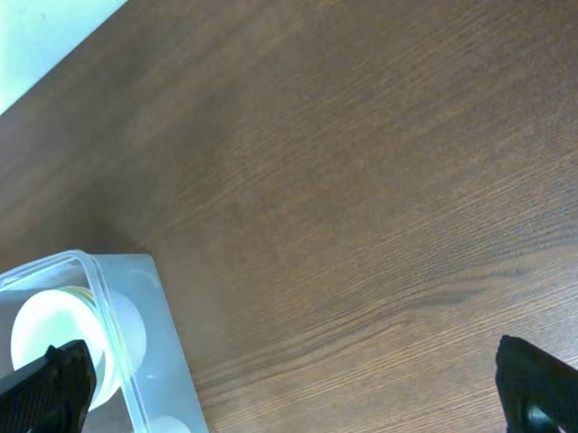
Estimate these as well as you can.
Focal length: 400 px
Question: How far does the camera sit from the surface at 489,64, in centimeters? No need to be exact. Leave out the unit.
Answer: 31

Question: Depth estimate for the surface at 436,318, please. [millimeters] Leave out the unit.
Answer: 327

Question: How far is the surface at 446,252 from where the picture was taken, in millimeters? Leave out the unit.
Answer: 325

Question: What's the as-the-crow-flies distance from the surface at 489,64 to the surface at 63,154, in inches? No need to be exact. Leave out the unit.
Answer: 18

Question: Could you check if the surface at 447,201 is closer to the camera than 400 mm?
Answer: yes

